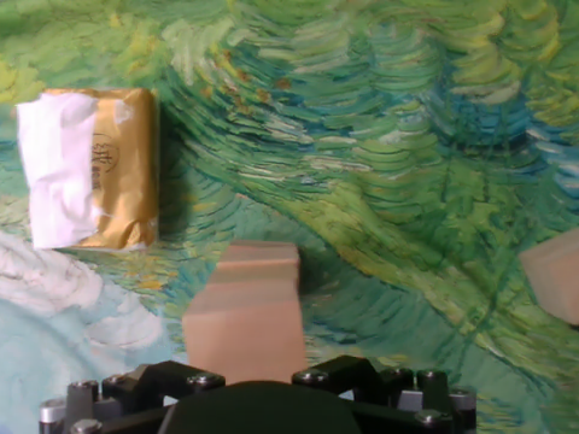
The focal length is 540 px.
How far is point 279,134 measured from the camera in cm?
50.3

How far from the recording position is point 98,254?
0.50 metres

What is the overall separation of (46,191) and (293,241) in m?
0.22

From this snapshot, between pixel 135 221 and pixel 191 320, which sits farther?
pixel 135 221

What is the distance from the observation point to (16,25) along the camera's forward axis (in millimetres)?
489

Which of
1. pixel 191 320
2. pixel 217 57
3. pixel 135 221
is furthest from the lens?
pixel 217 57

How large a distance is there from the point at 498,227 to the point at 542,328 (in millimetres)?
103

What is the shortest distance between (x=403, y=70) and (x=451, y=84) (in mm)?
46

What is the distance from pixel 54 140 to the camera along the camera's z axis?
1.437 feet

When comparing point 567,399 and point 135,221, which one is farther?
point 567,399

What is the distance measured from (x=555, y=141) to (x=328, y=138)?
207 millimetres

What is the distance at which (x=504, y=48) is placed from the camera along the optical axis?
0.51 metres

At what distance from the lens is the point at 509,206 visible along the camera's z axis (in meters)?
0.51

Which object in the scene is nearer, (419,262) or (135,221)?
(135,221)

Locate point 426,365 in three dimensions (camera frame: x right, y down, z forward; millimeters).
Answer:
(128, 140, 520)

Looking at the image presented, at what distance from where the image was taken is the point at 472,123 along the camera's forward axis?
508 millimetres

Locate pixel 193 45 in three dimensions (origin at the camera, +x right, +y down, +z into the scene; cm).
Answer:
(-8.8, -15.8, 49.7)

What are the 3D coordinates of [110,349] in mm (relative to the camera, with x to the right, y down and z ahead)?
(-169, 124, 510)

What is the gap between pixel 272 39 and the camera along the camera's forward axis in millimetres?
499

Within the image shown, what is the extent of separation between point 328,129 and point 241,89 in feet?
0.29

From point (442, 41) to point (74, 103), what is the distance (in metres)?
0.33

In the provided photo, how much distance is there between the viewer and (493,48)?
0.51m

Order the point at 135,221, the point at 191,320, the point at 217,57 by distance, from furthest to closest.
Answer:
1. the point at 217,57
2. the point at 135,221
3. the point at 191,320
